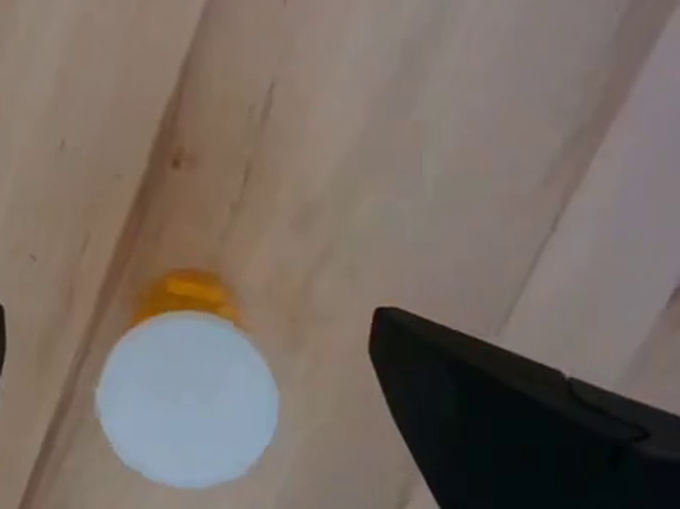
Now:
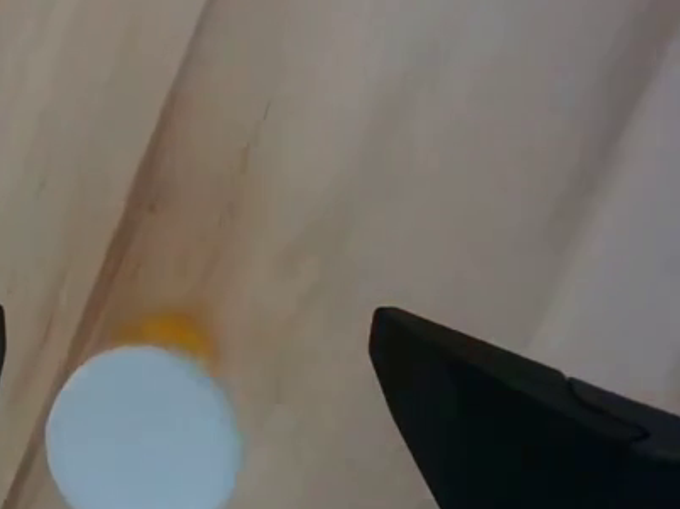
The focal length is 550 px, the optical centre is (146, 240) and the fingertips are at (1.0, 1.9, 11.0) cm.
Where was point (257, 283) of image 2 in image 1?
[277, 240]
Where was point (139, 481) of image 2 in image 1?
[185, 436]
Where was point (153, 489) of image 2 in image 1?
[198, 443]
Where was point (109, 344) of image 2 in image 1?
[135, 301]
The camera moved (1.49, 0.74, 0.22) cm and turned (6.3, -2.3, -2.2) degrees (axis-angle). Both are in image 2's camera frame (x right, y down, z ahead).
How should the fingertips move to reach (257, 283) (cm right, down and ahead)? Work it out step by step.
Match in image 1: (277, 240)
Lens distortion: small
Without the rotation = (277, 240) rotated by (-6.3, 2.3, 2.2) degrees = (300, 307)
Parallax in x = 300 - 257 = 43 px
Pixels from centre = 300 - 146 = 154 px
Depth = (focal length * move right - pixels from centre * move ahead) / parallax = (550 * 1.49 - 154 * 0.22) / 43 = (819.5 - 33.88) / 43 = 785.62 / 43 = 18.3 cm
Right of the camera = (x - centre x) * depth / focal length = (257 - 146) * 18.3 / 550 = 3.7 cm
Down from the camera = (y - centre y) * depth / focal length = (283 - 240) * 18.3 / 550 = 1.4 cm
Offset = (right, down, depth) - fingertips = (3.7, 1.4, 18.3) - (1.0, 1.9, 11.0) = (2.7, -0.5, 7.3) cm
Would closing now pinch that exact spot? no
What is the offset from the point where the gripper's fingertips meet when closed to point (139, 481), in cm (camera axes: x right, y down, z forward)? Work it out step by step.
Match in image 1: (185, 436)
Lens distortion: small
Without the rotation = (185, 436) rotated by (-6.3, 2.3, 2.2) degrees = (201, 510)
Parallax in x = 201 - 139 = 62 px
Pixels from centre = 201 - 146 = 55 px
Depth = (focal length * move right - pixels from centre * move ahead) / parallax = (550 * 1.49 - 55 * 0.22) / 62 = (819.5 - 12.1) / 62 = 807.4 / 62 = 13.0 cm
Right of the camera = (x - centre x) * depth / focal length = (139 - 146) * 13.0 / 550 = -0.2 cm
Down from the camera = (y - centre y) * depth / focal length = (481 - 240) * 13.0 / 550 = 5.7 cm
Offset = (right, down, depth) - fingertips = (-0.2, 5.7, 13.0) - (1.0, 1.9, 11.0) = (-1.2, 3.8, 2.0) cm
Would closing now pinch that exact spot? no
